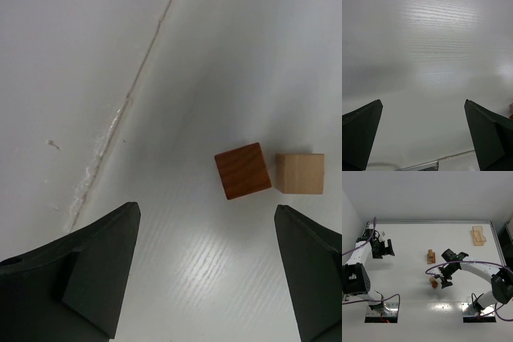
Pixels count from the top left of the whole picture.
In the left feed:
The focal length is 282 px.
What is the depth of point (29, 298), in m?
0.060
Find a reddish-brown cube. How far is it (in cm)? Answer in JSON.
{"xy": [243, 169], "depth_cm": 17.3}
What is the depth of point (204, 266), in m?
0.239
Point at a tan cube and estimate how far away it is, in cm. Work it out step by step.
Location: (300, 173)
Edges: (298, 194), (299, 153)
Apparent span = √((299 − 298)² + (194 − 153)²) = 41 px
Physical span ≈ 2.9 cm
Depth = focal length × physical span ÷ apparent span = 282 × 2.9 ÷ 41 = 19.9 cm
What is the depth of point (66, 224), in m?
0.241
